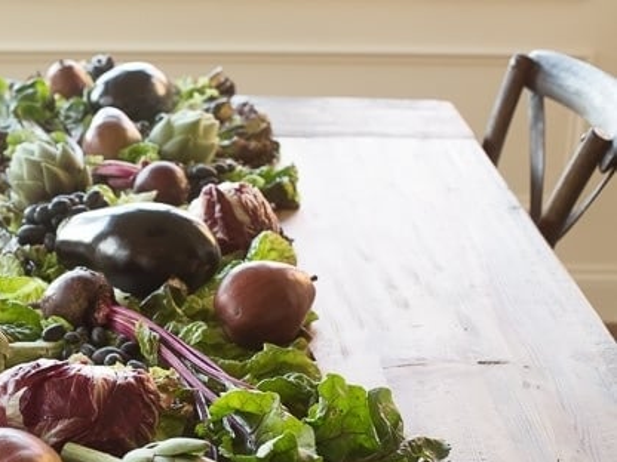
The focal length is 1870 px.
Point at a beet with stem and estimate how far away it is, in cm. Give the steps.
Location: (123, 320)
Edges: (55, 279), (252, 433)
Span in pixels = sqrt((252 - 55)**2 + (433 - 279)**2) = 250 px
Physical span ~ 22.7 cm
Distance from the camera = focal length * physical span / span in pixels = 1870 * 22.7 / 250 = 169.8 cm
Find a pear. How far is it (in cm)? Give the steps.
Location: (263, 302)
Edges: (217, 317), (313, 288)
Span in pixels = sqrt((313 - 217)**2 + (317 - 288)**2) = 100 px
Physical span ~ 9.2 cm
Distance from the camera = focal length * physical span / span in pixels = 1870 * 9.2 / 100 = 172.0 cm
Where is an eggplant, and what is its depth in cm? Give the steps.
Location: (140, 246)
Edges: (55, 237), (220, 255)
Span in pixels = sqrt((220 - 55)**2 + (255 - 237)**2) = 166 px
Physical span ~ 15.9 cm
Distance from the camera = focal length * physical span / span in pixels = 1870 * 15.9 / 166 = 179.1 cm
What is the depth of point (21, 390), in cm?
151.2
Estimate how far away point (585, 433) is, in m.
1.624
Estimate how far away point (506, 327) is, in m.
1.825
